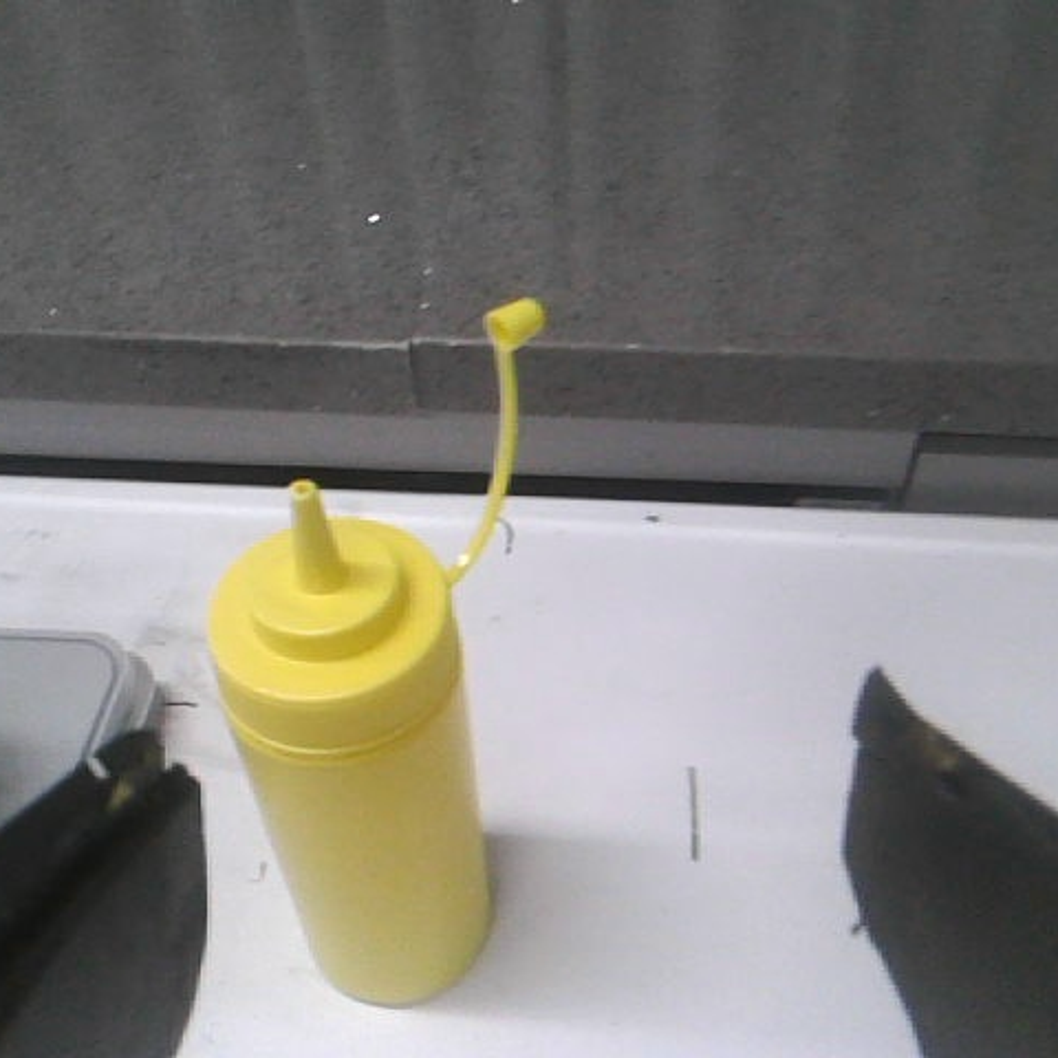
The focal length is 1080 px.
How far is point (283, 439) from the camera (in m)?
0.52
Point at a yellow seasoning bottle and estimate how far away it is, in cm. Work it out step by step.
Position in the image: (336, 644)
Opposite edges: (211, 630), (459, 652)
Span in the image = sqrt((459 - 211)^2 + (652 - 630)^2) = 249 px
Physical span ≈ 6.0 cm
Depth = focal length * physical span / span in the image = 1080 * 6.0 / 249 = 26.0 cm
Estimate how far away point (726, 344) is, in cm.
45.3
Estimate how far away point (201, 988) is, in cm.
36.0
